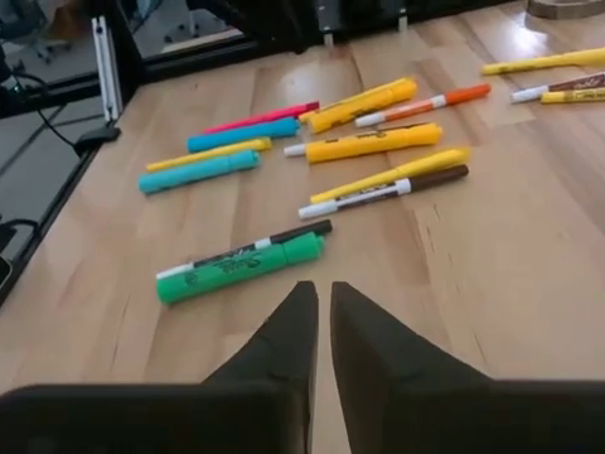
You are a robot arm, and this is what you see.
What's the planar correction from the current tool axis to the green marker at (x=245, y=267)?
Left 3.9 centimetres, down 7.0 centimetres.
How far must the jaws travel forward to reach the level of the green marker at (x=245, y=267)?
About 16.5 centimetres.
